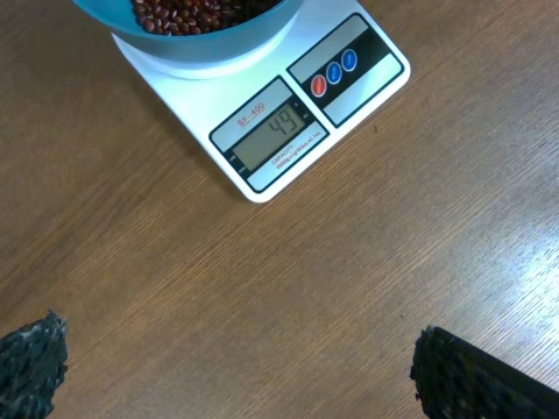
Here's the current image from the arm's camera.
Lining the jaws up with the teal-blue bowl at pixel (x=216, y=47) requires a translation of 0.02 m left and 0.06 m up.
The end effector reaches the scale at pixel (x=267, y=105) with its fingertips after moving 0.01 m right, 0.02 m up and 0.20 m forward.
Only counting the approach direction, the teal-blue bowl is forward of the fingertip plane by 0.16 m.
